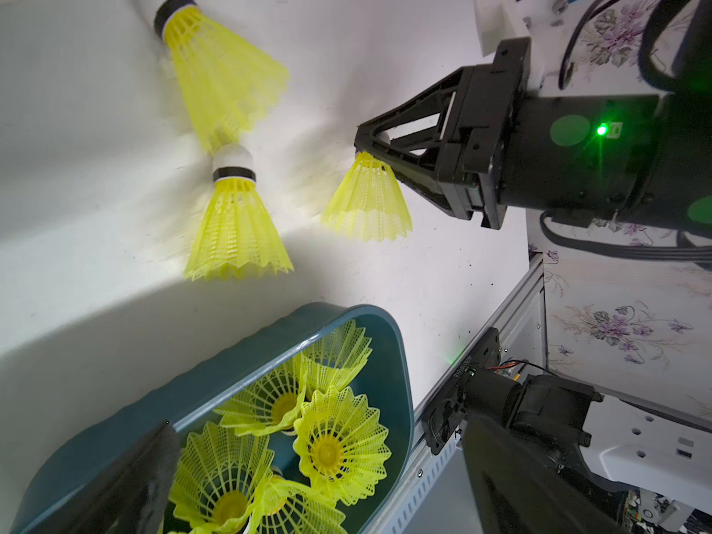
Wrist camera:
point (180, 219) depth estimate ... 171 mm.
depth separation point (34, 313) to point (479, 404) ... 292 mm.
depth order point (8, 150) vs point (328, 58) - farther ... Point (328, 58).
